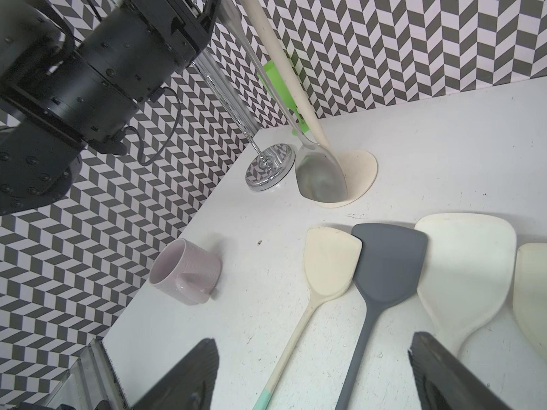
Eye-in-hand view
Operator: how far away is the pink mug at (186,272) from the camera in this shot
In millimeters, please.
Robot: approximately 419 millimeters
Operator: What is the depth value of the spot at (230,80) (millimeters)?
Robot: approximately 751 millimeters
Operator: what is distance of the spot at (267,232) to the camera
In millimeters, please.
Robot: approximately 460 millimeters
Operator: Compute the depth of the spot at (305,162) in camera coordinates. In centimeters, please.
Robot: approximately 36.5 centimeters
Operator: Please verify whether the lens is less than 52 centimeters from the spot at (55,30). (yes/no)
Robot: yes
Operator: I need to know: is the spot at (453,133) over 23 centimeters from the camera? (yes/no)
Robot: yes
